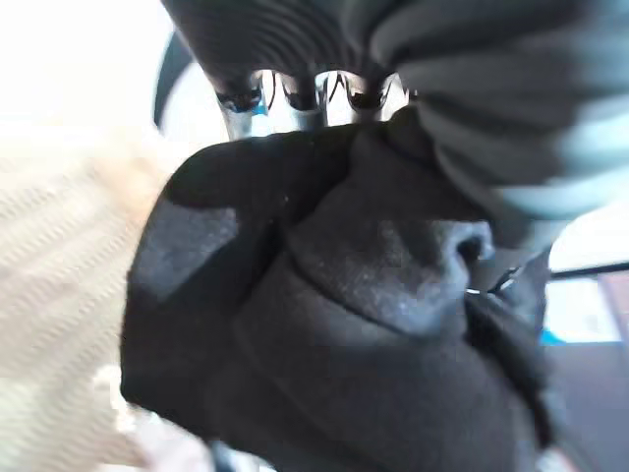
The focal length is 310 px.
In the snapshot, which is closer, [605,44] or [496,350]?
[605,44]

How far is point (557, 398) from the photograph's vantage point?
0.068m

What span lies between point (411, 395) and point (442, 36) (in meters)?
0.063

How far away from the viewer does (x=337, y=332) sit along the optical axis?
0.064 meters

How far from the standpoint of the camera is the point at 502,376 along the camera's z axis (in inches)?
2.67

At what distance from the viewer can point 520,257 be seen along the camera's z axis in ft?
0.240

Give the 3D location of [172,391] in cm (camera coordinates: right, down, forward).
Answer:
(-3.4, 3.2, 7.1)

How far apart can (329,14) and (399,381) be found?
7.4cm

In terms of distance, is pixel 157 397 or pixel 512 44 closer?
pixel 512 44

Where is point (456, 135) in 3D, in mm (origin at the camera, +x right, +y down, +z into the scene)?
(26, -23, 60)

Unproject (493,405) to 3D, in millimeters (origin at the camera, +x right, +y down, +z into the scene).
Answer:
(35, 31, 63)

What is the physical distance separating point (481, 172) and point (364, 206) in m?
0.024

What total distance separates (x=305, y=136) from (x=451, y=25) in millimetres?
46

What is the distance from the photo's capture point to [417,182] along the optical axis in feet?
0.225

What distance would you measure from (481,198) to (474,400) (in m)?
0.042

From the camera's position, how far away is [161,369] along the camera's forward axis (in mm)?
71

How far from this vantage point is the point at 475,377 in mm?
64

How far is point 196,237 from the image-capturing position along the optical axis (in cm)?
7.4

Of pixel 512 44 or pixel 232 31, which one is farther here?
pixel 232 31

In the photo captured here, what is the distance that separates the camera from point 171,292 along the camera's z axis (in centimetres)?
7.3

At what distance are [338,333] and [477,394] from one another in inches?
1.20
